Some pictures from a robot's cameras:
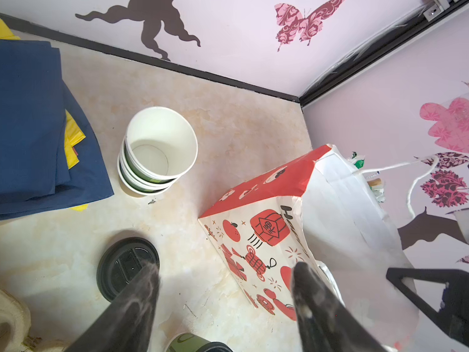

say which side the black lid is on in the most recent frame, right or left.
left
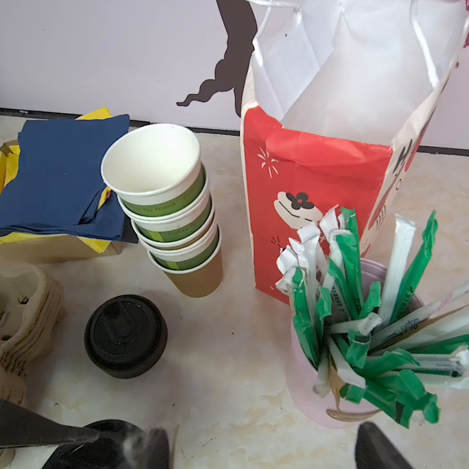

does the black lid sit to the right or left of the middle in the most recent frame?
left
